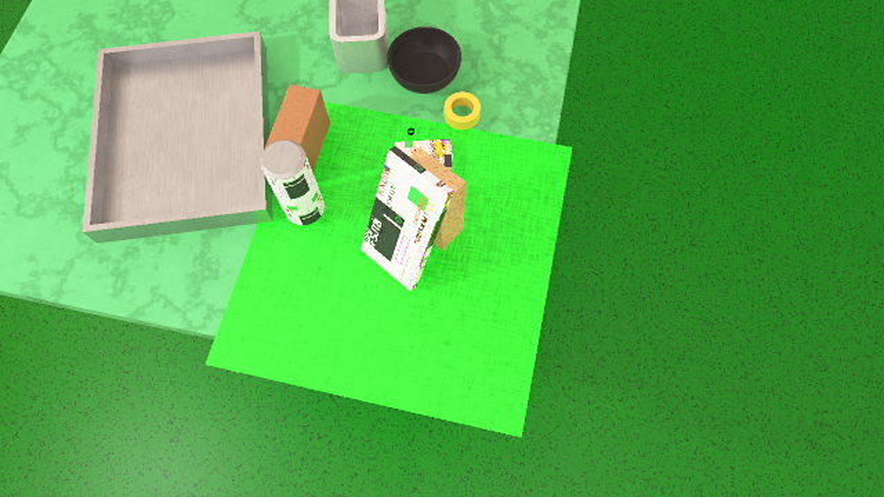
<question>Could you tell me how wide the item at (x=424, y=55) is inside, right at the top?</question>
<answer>about 98 mm</answer>
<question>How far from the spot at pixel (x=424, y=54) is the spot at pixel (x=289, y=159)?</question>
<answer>about 321 mm</answer>
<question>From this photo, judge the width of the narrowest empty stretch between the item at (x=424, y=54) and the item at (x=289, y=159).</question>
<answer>about 193 mm</answer>
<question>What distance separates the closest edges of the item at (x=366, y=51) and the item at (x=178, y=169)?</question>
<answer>about 103 mm</answer>
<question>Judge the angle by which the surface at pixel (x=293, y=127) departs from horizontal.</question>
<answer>about 0 degrees</answer>
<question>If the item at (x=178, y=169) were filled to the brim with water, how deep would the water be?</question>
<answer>about 28 mm</answer>
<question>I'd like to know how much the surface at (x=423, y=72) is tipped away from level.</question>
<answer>about 0 degrees</answer>
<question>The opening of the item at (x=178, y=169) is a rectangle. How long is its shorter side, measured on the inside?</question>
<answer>about 215 mm</answer>
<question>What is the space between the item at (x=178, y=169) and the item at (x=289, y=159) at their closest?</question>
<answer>about 18 mm</answer>
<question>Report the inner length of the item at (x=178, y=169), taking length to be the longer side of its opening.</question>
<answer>about 274 mm</answer>
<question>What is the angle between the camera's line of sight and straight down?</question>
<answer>about 23 degrees</answer>
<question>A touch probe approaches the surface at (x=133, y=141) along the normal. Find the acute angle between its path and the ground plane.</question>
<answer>about 90 degrees</answer>
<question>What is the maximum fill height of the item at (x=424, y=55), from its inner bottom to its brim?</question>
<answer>about 34 mm</answer>
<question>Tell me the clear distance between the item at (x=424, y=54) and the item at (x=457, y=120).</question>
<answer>about 14 mm</answer>
